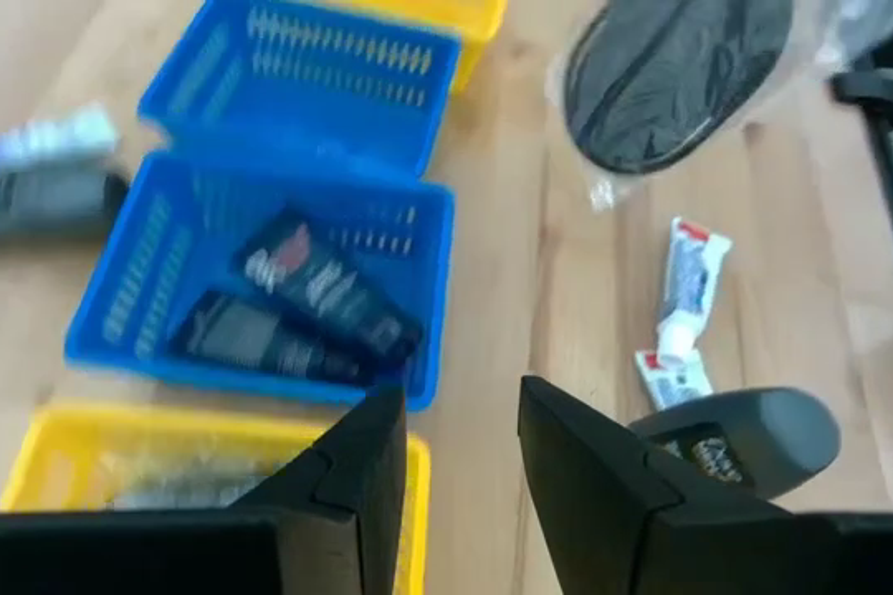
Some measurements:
1. Which way does the blue tray seen at (200, 204) have to go in the picture to reach the thumb-sized dark bottle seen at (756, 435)? Up or down?
Down.
2. Direction check: does moving the yellow tray seen at (86, 443) to the small white tube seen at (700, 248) mean going left or right in the image?
Right.
3. Is the measured width of the small white tube below 14mm? (Y/N)
N.
4. Does the blue tray seen at (200, 204) have to shift right or left so it's in the horizontal middle of the photo?
Right.
5. For the blue tray seen at (200, 204), the stationary target, which direction must the thumb-sized dark bottle be moved horizontally in the image?
Left.
6. camera-relative depth of the small white tube versus the thumb-sized dark bottle: closer or farther?
Farther.
